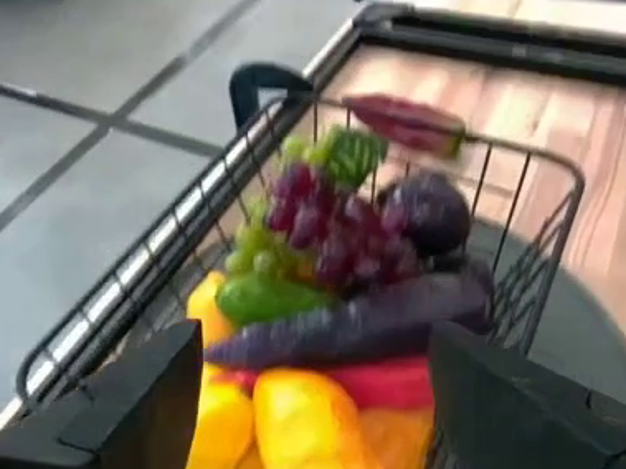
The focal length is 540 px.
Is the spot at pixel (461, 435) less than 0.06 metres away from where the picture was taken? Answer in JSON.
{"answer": false}
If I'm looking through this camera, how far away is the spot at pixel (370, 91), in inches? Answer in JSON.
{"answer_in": 24.4}
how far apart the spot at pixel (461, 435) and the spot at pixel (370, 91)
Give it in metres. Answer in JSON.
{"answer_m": 0.563}
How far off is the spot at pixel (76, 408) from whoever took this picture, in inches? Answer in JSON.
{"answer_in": 2.6}
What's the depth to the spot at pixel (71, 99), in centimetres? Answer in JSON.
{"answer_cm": 227.0}
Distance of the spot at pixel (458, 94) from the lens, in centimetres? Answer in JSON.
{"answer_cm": 60.3}
